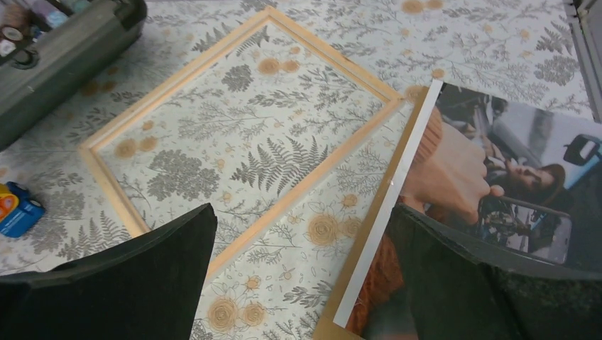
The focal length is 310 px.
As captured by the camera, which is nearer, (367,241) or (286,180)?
(367,241)

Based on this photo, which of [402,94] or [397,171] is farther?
[402,94]

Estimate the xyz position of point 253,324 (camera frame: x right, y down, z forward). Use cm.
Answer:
(-6.4, 19.1, 38.7)

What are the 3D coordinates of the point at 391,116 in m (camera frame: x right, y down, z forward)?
(0.137, -0.090, 0.480)

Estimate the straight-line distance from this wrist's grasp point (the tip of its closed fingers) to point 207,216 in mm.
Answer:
44

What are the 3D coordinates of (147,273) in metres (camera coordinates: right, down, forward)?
(-0.044, 0.028, 0.085)

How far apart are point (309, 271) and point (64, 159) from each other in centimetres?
47.1

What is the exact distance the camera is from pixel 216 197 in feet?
1.52

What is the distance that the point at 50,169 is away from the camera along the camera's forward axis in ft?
1.73

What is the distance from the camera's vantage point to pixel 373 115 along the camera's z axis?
19.10 inches

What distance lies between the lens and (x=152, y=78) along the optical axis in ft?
1.91

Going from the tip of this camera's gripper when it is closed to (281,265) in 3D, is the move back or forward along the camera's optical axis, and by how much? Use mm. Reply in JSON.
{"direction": "forward", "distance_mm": 262}

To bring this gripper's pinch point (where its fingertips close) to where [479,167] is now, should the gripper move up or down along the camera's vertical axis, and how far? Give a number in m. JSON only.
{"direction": "up", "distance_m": 0.027}

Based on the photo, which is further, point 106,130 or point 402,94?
point 106,130

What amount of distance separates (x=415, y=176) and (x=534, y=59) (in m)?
0.29

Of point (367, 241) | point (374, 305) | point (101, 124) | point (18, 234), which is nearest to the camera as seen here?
point (374, 305)

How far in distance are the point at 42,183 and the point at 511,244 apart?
0.72m

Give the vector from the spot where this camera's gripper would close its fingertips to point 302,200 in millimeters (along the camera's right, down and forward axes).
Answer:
(-1, 21, 295)

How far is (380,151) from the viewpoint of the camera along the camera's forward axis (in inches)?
18.09

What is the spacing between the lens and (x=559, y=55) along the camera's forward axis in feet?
1.59

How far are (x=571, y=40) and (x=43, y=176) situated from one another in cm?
91.0

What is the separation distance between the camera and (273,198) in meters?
0.45

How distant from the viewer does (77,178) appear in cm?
51.2

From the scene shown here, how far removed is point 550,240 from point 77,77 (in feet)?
2.28

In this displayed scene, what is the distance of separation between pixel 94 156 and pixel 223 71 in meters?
0.27

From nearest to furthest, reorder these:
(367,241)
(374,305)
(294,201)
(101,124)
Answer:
(374,305), (367,241), (294,201), (101,124)

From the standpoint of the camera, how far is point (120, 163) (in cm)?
51.2
